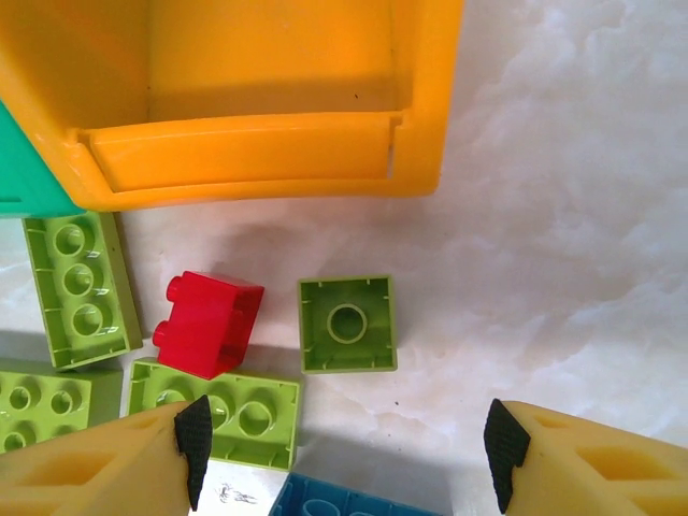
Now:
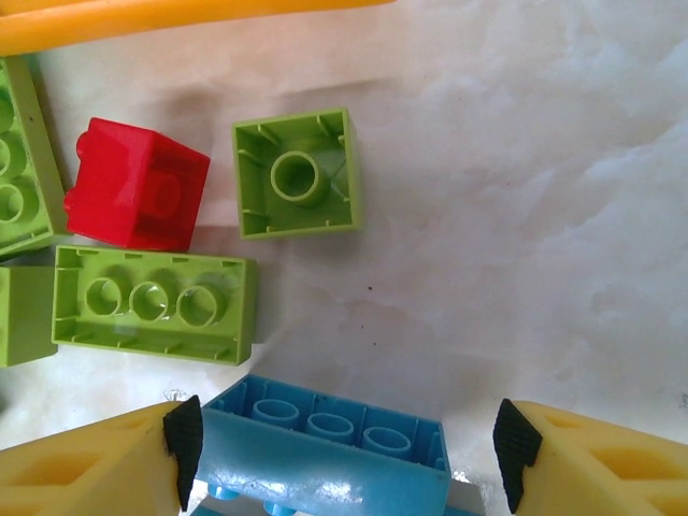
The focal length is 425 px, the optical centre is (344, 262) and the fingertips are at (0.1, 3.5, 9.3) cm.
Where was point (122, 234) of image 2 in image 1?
[205, 368]
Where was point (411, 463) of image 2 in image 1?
out of view
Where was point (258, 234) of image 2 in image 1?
[316, 370]
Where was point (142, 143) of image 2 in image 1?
[226, 294]
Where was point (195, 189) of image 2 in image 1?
[251, 314]
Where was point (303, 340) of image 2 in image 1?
[339, 444]
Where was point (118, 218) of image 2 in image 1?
[203, 355]
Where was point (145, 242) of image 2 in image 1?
[219, 370]
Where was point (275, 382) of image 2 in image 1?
[314, 480]
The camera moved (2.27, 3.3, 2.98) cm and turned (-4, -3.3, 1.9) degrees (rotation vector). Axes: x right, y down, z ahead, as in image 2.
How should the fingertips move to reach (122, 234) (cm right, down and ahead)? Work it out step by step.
Same point in image 1: (205, 368)
Lens distortion: small
Without the rotation = (205, 368) rotated by (4, 3.3, -1.9) degrees = (236, 339)
Disparity in x = 236 − 122 = 114 px
Pixels from centre = 236 − 344 = -108 px
Depth = (focal length × move right − pixels from centre × move ahead) ÷ disparity = (425 × 2.27 − (-108) × 2.98) ÷ 114 = (964.75 − (-321.84)) ÷ 114 = 1286.59 ÷ 114 = 11.3 cm
Right of the camera = (x − centre x) × depth ÷ focal length = (122 − 344) × 11.3 ÷ 425 = -5.9 cm
Down from the camera = (y − centre y) × depth ÷ focal length = (234 − 262) × 11.3 ÷ 425 = -0.7 cm
From the fingertips = (right, down, depth) − fingertips = (-5.9, -0.7, 11.3) − (0.1, 3.5, 9.3) = (-6.0, -4.2, 2.0) cm
If I closed now, would that point be between the fingertips? no
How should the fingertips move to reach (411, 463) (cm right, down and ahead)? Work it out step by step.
Same point in image 1: out of view, so can't triangulate
Depth by eye ≈ 9.9 cm
Right of the camera = (x − centre x) × depth ÷ focal length = (411 − 344) × 9.9 ÷ 425 = 1.6 cm
Down from the camera = (y − centre y) × depth ÷ focal length = (463 − 262) × 9.9 ÷ 425 = 4.7 cm
From the fingertips = (right, down, depth) − fingertips = (1.6, 4.7, 9.9) − (0.1, 3.5, 9.3) = (1.5, 1.2, 0.6) cm
If I closed now, would that point be between the fingertips? maybe
